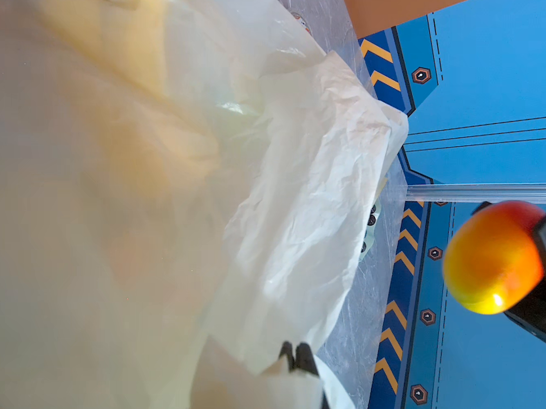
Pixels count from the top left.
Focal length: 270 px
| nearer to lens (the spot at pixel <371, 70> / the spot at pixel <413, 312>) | The spot at pixel <371, 70> |
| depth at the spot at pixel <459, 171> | 34.0 in |
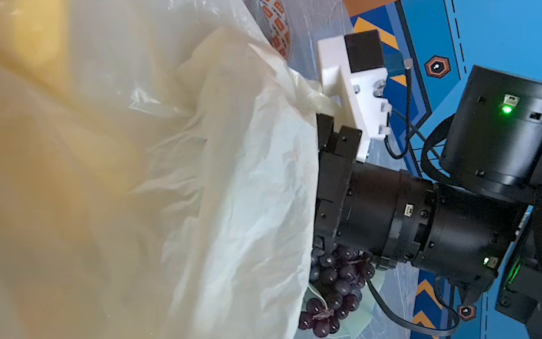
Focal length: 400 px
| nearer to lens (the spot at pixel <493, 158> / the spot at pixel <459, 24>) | The spot at pixel <493, 158> |
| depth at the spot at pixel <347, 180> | 9.1 in |
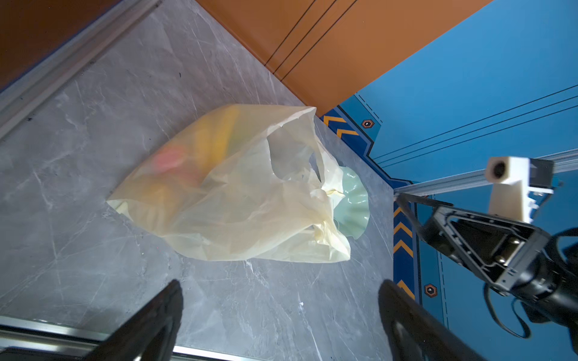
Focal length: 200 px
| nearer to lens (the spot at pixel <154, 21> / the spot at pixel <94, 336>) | The spot at pixel <94, 336> |
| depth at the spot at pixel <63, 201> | 12.8 in |
